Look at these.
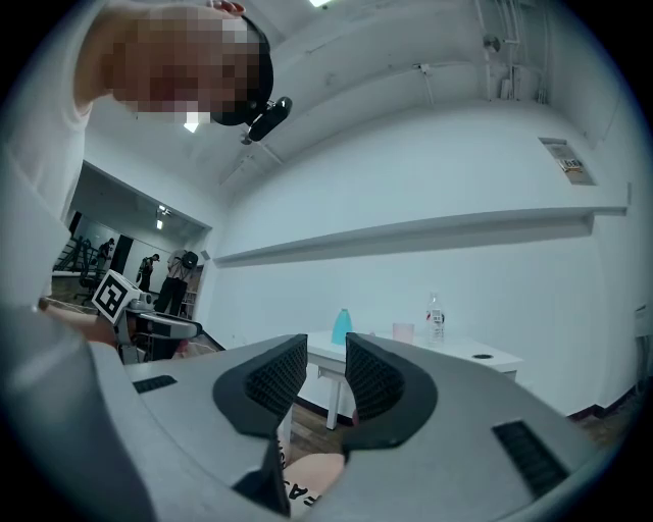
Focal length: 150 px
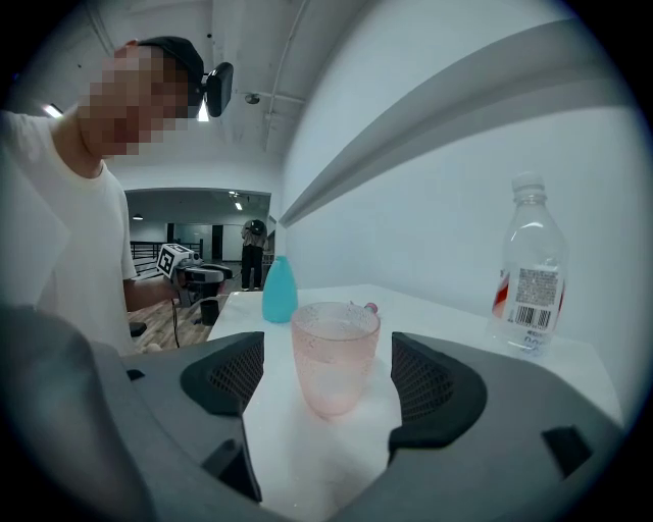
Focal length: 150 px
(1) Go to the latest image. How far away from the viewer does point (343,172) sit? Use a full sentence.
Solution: The distance between the camera and point (343,172) comes out to 107.4 centimeters.
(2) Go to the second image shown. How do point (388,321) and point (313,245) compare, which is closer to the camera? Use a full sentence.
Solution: Out of point (388,321) and point (313,245), closest to the camera is point (388,321).
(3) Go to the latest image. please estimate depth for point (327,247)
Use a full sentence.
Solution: The distance between the lens and point (327,247) is 134.5 centimeters.
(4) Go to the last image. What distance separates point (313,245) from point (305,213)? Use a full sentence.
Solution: The real-world distance between point (313,245) and point (305,213) is approximately 56.0 centimeters.
